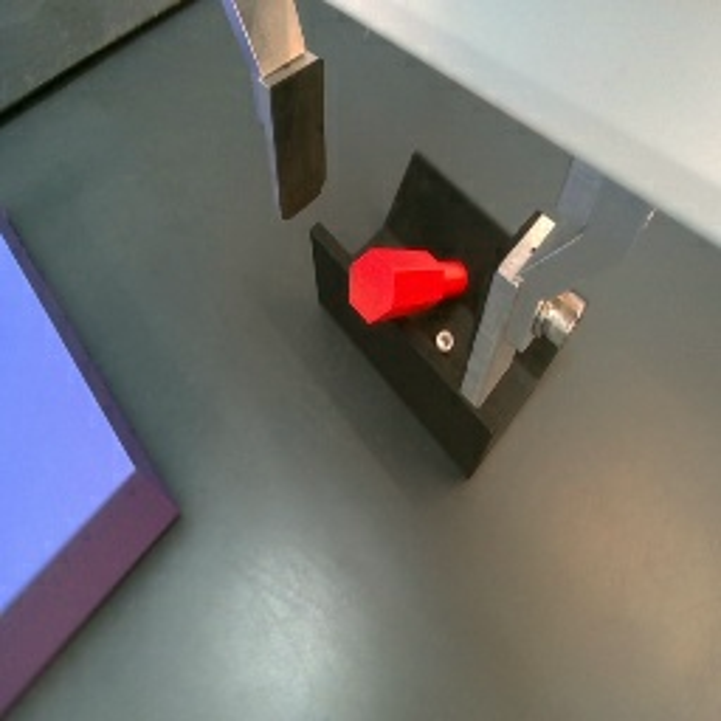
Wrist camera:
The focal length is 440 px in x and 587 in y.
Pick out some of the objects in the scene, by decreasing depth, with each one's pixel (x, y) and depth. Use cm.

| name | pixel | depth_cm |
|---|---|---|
| black angled bracket | [426, 356] | 20.2 |
| red hexagonal peg | [387, 283] | 17.5 |
| blue purple box | [83, 502] | 17.4 |

